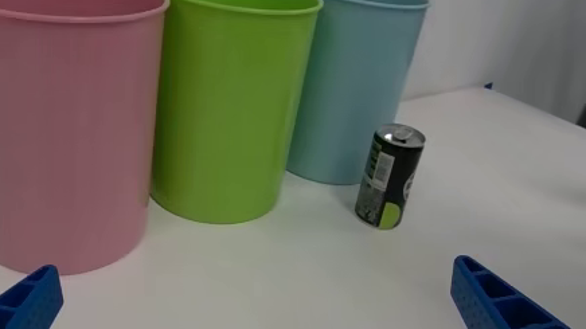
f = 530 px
<question>How much length does the can have?</question>
<answer>It's 108 mm long.</answer>
<question>20 mm: is the can wider than that?</question>
<answer>Yes</answer>
<question>Give me the depth of the can.</question>
<answer>Maybe 527 mm.</answer>
